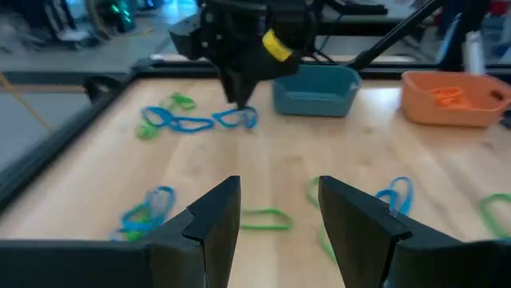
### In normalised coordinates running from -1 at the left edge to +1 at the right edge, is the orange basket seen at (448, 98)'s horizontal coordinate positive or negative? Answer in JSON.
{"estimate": "positive"}

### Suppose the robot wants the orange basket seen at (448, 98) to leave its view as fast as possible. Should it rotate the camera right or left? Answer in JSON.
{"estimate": "left"}

